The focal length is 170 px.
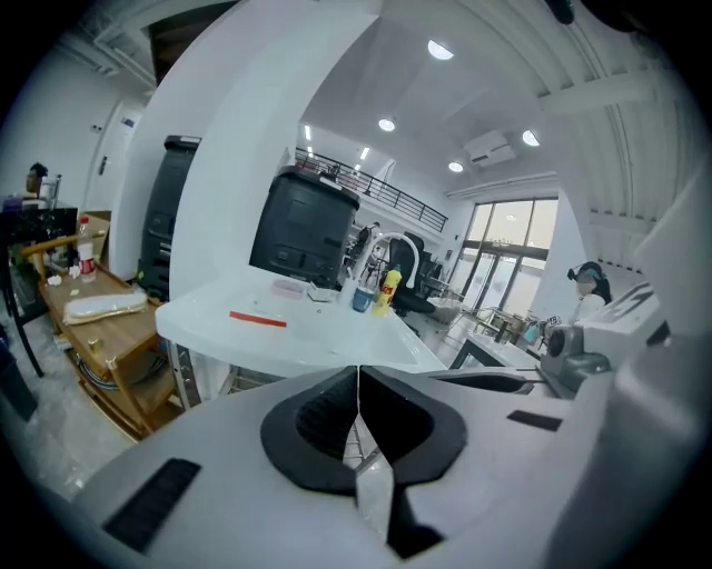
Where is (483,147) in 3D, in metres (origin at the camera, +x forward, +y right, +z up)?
(3.390, 3.688, 4.017)

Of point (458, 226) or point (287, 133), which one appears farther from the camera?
point (458, 226)

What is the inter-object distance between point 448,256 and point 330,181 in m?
6.802

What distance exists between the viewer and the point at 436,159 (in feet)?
15.581

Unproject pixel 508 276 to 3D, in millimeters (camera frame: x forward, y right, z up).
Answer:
(4138, 4665, 245)

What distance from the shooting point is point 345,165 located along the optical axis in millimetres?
5202

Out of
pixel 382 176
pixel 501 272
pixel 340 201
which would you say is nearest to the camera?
pixel 340 201

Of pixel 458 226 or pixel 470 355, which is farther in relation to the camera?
pixel 458 226

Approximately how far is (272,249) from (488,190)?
693.9 centimetres

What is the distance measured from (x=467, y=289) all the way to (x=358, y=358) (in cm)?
642.8

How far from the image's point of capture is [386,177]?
18.114 feet

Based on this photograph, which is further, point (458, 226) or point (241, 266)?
point (458, 226)

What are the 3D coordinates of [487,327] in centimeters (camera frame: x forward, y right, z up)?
(332.0, 307.7, -102.2)

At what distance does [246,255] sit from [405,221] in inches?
252.27

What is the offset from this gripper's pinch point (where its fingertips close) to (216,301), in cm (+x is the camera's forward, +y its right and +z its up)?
(25.6, -37.9, 0.7)

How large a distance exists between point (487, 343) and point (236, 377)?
5.008 ft

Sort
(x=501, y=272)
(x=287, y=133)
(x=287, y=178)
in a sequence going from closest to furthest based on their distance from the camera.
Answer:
(x=287, y=133) → (x=287, y=178) → (x=501, y=272)

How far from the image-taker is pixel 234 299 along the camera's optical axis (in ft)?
1.387

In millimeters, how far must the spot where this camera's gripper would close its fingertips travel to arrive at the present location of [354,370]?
15

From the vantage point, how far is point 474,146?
3572mm

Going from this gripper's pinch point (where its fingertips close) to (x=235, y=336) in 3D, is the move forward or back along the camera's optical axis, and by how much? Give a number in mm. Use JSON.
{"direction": "forward", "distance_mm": 193}

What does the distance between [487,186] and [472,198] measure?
4.163 ft

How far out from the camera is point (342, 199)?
0.940m

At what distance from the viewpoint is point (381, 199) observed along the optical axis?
18.934 feet

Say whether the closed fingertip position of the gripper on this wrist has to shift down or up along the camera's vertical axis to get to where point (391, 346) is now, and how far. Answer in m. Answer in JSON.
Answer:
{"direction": "down", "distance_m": 0.138}

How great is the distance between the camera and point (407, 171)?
5.396m

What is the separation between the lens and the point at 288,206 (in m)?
0.818
